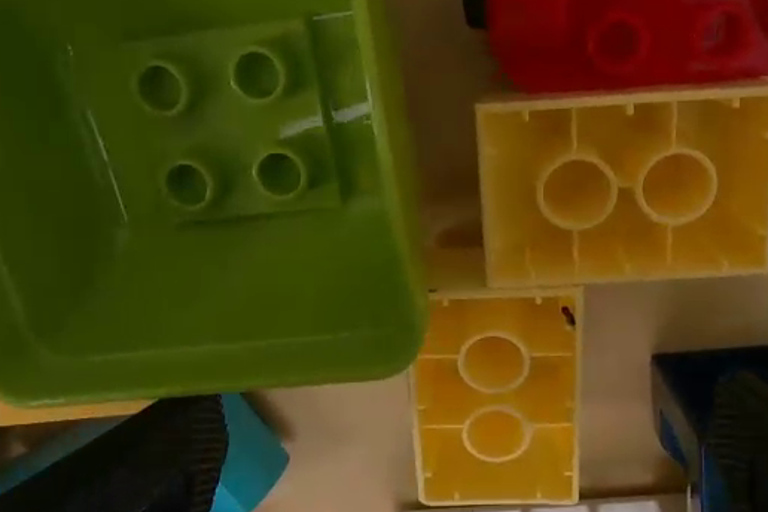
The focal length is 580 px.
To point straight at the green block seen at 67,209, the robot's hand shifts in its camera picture up.
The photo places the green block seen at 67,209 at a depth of 10 cm.
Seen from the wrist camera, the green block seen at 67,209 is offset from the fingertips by 7 cm to the left.
